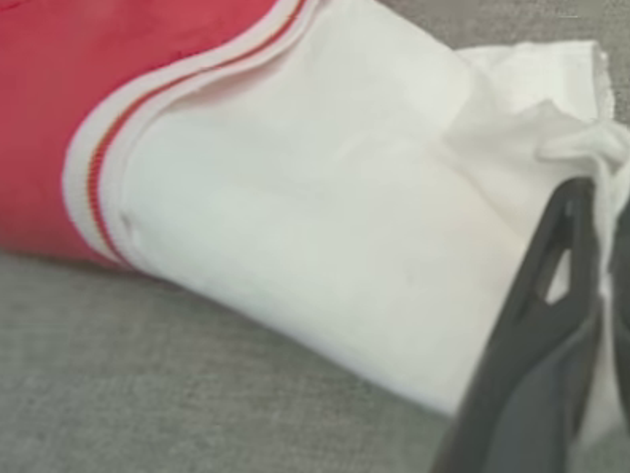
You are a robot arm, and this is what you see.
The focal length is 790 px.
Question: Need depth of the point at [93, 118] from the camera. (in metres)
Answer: ~0.187 metres.

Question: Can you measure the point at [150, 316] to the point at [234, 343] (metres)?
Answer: ~0.023 metres.

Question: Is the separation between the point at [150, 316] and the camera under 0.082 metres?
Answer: No.

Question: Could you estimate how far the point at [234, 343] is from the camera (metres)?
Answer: ~0.178 metres.

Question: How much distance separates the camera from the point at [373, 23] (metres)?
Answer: ~0.172 metres.

